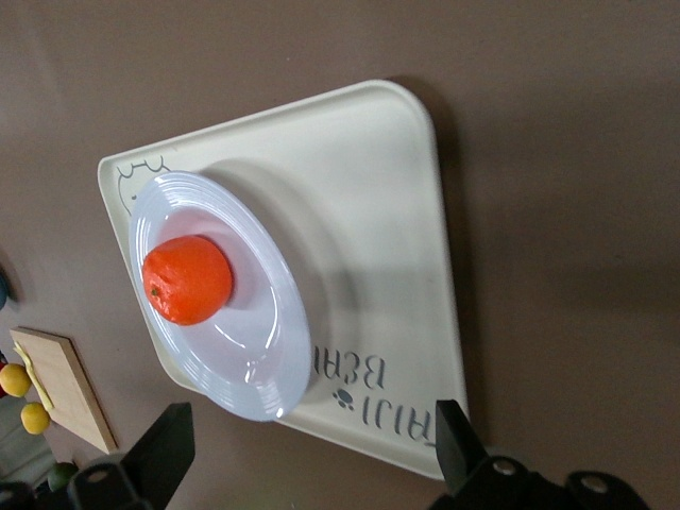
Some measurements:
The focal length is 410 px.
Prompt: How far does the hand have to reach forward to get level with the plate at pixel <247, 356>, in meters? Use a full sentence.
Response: The fingertips would draw level with the plate at pixel <247, 356> after a forward move of 0.22 m.

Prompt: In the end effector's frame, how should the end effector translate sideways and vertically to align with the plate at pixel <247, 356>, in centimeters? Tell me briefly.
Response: You'd move 8 cm to the left and 6 cm down.

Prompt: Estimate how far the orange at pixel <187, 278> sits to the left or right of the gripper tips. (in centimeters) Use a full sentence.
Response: For the fingers to line up with the orange at pixel <187, 278>, the hand should shift 11 cm to the left.

